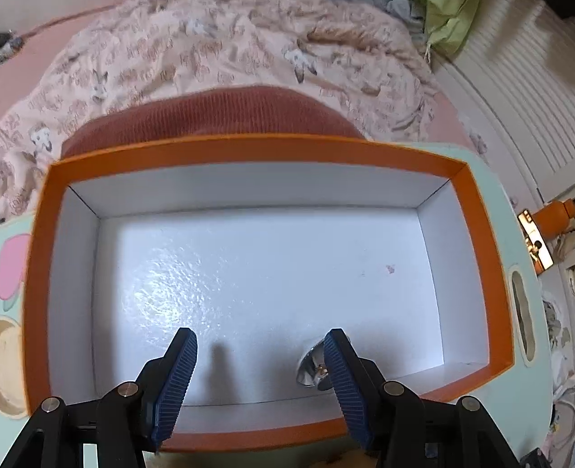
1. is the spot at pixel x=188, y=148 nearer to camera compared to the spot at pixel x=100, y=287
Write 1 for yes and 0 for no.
1
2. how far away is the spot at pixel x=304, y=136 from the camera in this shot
0.125 m.
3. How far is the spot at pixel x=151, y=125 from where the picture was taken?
0.204 m.
